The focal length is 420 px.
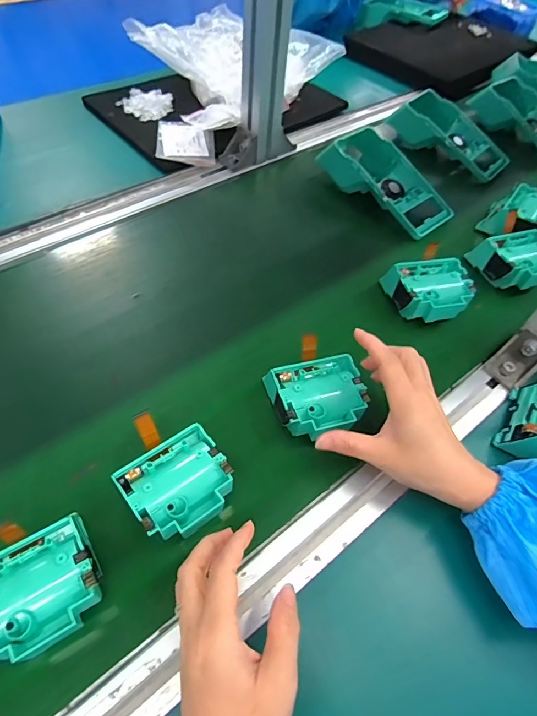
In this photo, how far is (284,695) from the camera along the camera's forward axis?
0.206 meters

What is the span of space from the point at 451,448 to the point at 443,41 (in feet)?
3.208

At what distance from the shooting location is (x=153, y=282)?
0.854 m

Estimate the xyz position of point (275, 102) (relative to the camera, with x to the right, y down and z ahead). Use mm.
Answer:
(9, -330, 576)

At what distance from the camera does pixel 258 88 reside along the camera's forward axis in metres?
0.556

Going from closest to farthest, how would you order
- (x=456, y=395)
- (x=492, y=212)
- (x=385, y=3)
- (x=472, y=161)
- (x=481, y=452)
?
(x=481, y=452), (x=456, y=395), (x=492, y=212), (x=472, y=161), (x=385, y=3)

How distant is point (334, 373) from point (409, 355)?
6.4 centimetres

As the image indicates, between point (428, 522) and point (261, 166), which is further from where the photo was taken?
point (261, 166)

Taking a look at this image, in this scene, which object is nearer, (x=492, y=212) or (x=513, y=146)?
(x=492, y=212)

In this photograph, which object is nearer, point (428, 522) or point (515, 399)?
point (428, 522)

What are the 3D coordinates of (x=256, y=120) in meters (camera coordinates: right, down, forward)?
(-0.017, -0.312, 0.584)

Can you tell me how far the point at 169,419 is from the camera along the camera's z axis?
36.5cm

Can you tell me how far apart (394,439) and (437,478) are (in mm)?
40

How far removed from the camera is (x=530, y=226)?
0.538 metres

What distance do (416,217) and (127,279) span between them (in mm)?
551

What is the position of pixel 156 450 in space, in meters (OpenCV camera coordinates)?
(-0.084, 0.069, 0.309)

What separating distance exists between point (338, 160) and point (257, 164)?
0.390ft

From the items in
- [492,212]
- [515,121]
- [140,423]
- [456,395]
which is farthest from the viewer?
[515,121]

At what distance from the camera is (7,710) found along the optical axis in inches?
9.50

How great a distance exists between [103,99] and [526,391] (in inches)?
28.20

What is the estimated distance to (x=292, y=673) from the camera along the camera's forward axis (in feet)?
0.700

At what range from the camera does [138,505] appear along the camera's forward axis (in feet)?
0.924

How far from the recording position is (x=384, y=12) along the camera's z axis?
95.0 centimetres
